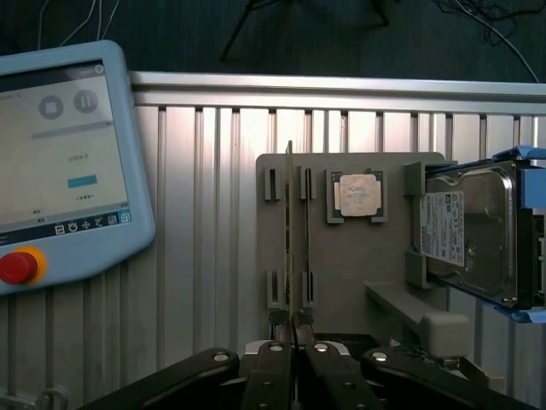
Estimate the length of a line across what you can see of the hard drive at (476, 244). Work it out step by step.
Real span ≈ 10.4 cm
Edge pixels: (470, 164), (480, 297)
Apparent span = √((480 - 470)² + (297 - 164)²) = 133 px
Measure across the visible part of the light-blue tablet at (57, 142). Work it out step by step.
Real span ≈ 22.8 cm
Edge pixels: (42, 50), (80, 278)
Apparent span = √((80 - 42)² + (278 - 50)²) = 231 px
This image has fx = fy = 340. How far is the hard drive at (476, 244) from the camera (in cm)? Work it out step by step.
Distance = focal length · real span / apparent span = 340 · 10.4 / 133 = 26.6 cm
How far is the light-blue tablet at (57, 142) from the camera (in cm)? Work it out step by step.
Distance = focal length · real span / apparent span = 340 · 22.8 / 231 = 33.6 cm
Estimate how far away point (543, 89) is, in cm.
37.8
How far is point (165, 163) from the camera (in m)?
0.364
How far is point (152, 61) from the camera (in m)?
1.173
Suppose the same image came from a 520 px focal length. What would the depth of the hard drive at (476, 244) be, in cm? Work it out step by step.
Distance = focal length · real span / apparent span = 520 · 10.4 / 133 = 40.7 cm
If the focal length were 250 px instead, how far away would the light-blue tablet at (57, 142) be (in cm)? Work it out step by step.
Distance = focal length · real span / apparent span = 250 · 22.8 / 231 = 24.7 cm
